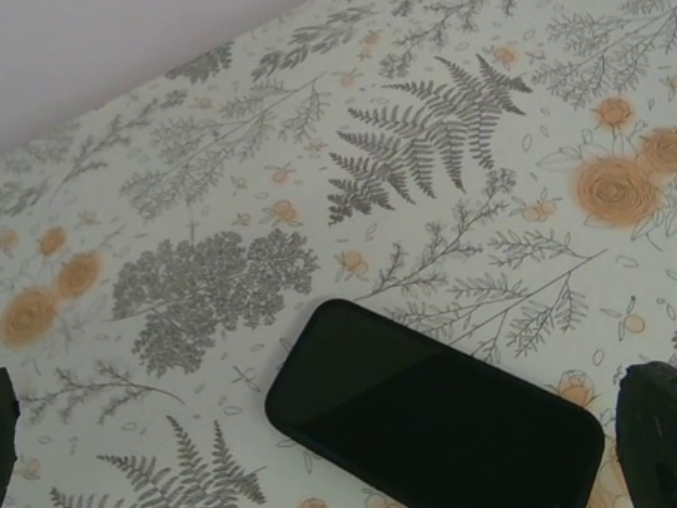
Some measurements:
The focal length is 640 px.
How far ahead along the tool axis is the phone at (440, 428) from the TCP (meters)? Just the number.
0.154

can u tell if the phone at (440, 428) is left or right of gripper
right

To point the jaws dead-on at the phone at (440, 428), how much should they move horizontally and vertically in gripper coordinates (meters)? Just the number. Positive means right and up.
[0.062, -0.168]

